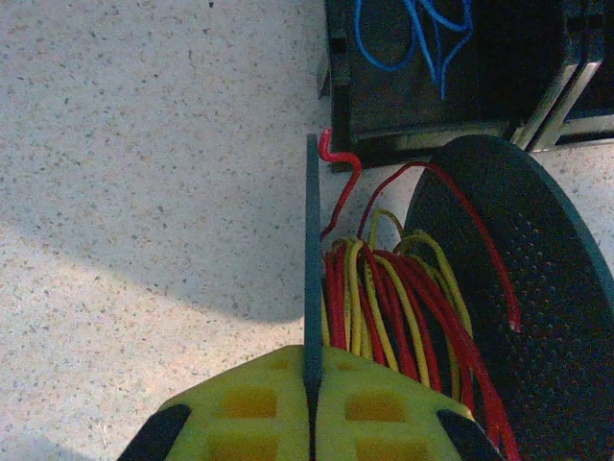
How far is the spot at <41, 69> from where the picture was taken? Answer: 9 inches
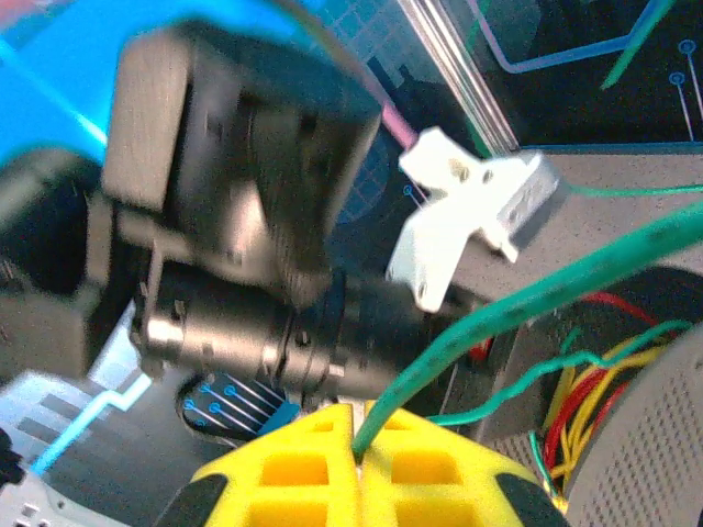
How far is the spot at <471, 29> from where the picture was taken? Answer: 27 inches
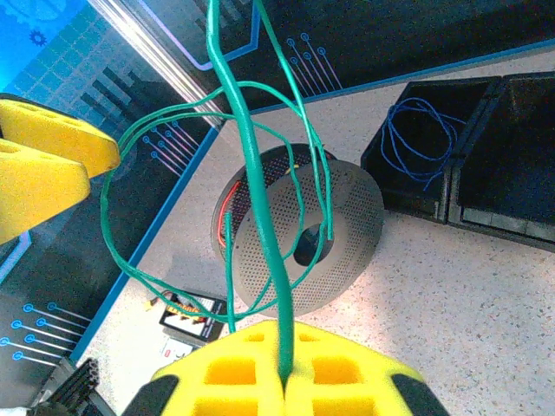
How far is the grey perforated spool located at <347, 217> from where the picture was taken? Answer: 15 inches
